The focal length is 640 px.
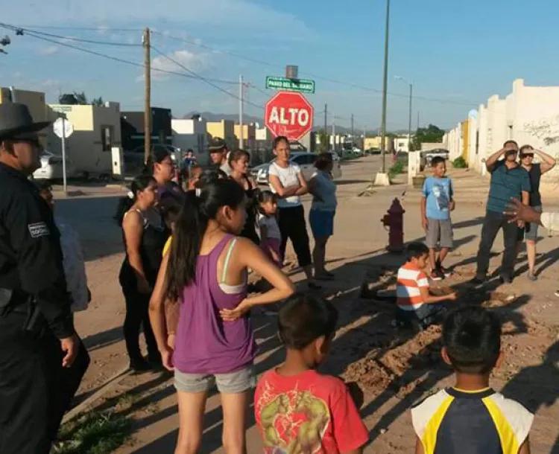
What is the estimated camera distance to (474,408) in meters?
2.32

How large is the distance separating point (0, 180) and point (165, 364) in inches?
51.4

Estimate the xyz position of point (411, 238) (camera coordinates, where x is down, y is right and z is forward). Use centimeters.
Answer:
(24, 270, 1303)

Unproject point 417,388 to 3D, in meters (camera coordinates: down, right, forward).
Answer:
(1.28, 1.09, 5.04)

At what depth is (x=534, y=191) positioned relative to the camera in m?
8.65

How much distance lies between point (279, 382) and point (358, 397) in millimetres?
305

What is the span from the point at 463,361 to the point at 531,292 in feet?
20.4

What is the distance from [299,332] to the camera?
244cm

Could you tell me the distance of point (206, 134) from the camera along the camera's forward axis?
55.8 m

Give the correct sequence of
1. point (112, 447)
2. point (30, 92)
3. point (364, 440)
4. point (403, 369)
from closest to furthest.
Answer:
point (364, 440) → point (112, 447) → point (403, 369) → point (30, 92)

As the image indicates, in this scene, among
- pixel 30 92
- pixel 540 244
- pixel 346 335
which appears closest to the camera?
pixel 346 335

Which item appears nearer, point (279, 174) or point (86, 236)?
point (279, 174)

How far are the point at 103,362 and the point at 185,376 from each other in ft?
9.66

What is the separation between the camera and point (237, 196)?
3.13 metres

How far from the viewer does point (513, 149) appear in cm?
797

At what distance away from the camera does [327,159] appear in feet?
27.5

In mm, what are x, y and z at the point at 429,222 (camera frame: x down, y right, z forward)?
(-67, 2083, 8844)

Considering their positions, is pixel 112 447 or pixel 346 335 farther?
pixel 346 335

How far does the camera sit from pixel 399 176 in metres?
37.5

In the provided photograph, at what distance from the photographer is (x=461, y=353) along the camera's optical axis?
7.87ft

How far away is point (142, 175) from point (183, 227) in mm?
2298

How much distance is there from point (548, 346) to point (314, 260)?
3.43 metres

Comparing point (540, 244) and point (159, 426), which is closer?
point (159, 426)
